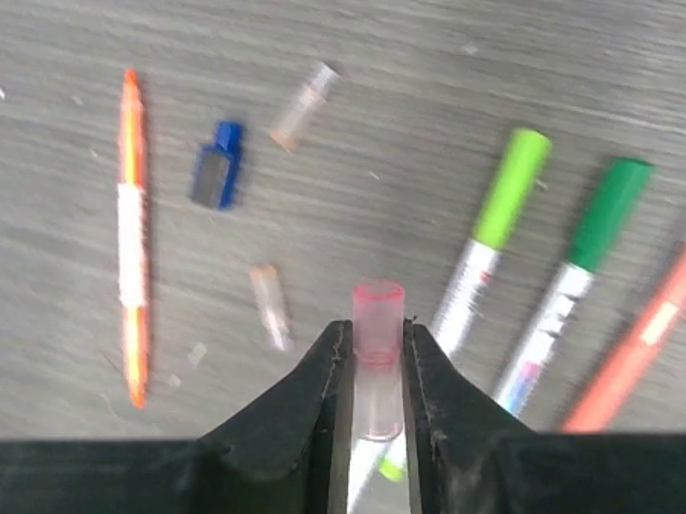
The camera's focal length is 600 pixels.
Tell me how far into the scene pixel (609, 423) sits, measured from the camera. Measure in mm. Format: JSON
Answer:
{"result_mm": 217}
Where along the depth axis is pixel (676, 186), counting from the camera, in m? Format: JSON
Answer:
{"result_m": 0.199}
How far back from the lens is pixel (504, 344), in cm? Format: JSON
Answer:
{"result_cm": 22.2}
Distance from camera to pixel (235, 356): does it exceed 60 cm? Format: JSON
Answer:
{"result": false}
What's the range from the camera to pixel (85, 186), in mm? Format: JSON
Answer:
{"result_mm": 256}
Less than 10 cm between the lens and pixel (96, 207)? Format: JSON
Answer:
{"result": false}
